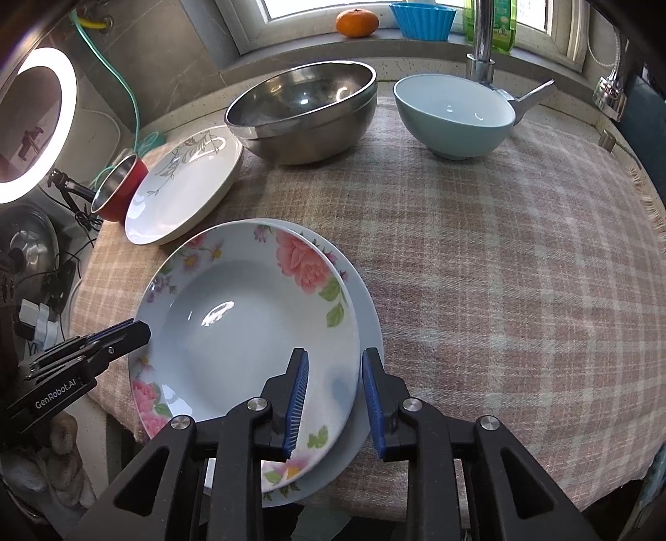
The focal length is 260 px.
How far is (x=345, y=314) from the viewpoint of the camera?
5.15 inches

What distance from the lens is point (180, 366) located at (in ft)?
0.546

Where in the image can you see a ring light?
(38,120)

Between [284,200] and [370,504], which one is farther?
[284,200]

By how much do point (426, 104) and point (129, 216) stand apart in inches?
14.04

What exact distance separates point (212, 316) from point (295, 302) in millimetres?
73

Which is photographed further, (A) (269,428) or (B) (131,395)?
(B) (131,395)

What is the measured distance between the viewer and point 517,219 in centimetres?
17.0

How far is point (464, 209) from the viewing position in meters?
0.181

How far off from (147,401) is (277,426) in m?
0.148

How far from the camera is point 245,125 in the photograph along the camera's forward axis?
204mm

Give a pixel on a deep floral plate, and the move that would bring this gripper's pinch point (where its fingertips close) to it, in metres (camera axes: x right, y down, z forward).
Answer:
(233, 333), offset (-0.073, -0.005, 0.042)

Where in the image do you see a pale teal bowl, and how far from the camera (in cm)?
(453, 116), 18.5 cm

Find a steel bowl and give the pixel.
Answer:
[304,112]

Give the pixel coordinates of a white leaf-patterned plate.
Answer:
(183, 191)

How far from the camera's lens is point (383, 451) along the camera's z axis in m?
0.063

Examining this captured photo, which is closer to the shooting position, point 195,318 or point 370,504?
point 370,504

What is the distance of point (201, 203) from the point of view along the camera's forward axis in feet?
0.799

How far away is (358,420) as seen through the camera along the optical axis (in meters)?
0.116

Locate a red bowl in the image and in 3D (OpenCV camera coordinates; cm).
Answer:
[123, 191], at (-28.1, -13.0, 23.7)

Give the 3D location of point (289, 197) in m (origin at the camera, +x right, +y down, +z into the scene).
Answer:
(-0.040, -0.081, 0.215)

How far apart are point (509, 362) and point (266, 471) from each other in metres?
0.164

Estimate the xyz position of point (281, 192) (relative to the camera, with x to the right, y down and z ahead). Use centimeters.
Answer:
(-4.8, -8.8, 21.9)
